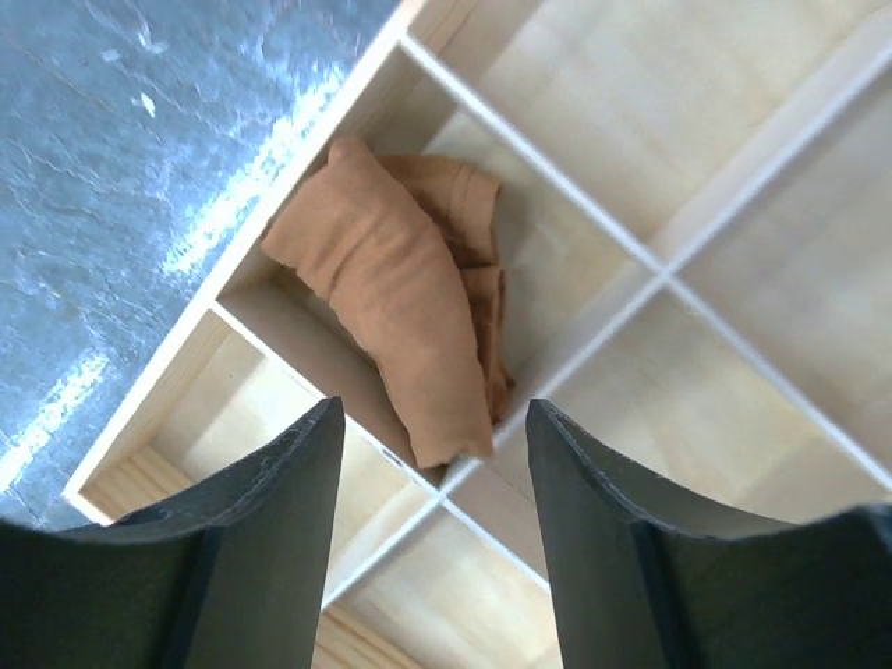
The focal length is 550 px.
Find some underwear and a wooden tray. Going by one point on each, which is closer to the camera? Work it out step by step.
Underwear: pixel (392, 279), depth ≈ 17.5 cm
Wooden tray: pixel (781, 335), depth ≈ 21.3 cm
Depths: 17.5 < 21.3
Closer to the camera: underwear
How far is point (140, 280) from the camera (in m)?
0.247
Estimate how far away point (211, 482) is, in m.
0.089
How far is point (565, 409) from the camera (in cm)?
23.3
